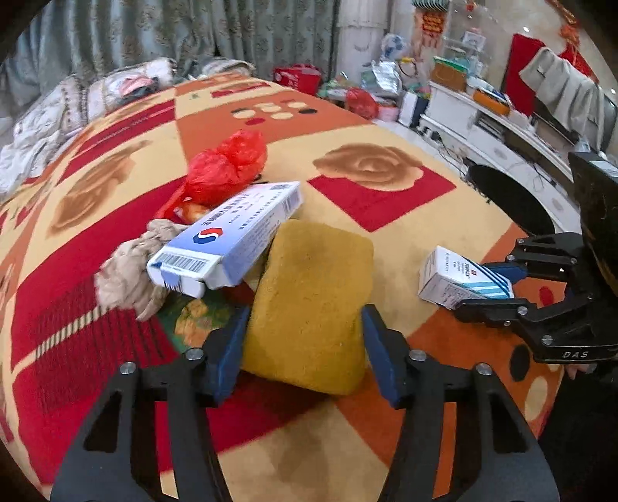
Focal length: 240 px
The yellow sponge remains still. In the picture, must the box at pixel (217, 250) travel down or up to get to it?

down

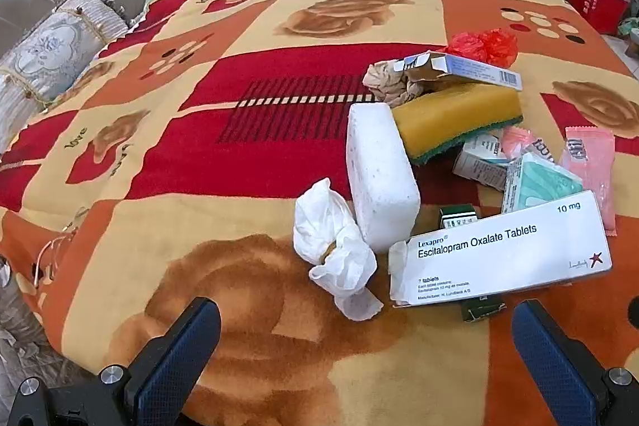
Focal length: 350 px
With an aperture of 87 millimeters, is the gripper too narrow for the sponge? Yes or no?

no

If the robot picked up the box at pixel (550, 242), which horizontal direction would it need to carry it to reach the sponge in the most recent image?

left

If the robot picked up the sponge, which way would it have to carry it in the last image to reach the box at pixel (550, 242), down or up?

down

